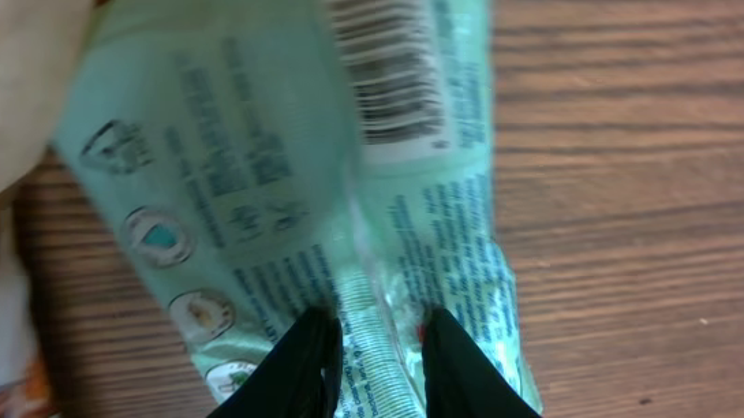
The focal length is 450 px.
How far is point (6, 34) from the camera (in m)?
0.079
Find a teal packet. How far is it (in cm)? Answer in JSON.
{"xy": [273, 142], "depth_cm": 9.1}
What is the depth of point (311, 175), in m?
0.095
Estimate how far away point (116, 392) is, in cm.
11.8
